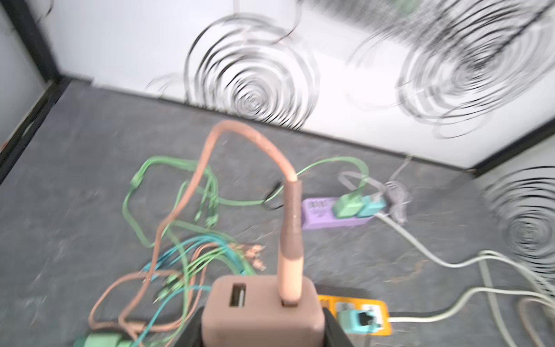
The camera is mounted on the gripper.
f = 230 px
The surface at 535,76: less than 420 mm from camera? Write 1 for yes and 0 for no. 0
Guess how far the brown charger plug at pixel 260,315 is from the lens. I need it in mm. Looks like 71 mm.
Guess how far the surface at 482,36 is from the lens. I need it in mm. Close to 492 mm.
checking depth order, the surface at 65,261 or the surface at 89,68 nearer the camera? Pretty sure it's the surface at 65,261.
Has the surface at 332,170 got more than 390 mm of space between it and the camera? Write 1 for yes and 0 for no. 1
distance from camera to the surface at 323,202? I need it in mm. I'd say 470 mm.
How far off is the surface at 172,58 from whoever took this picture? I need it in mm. Its depth is about 494 mm.
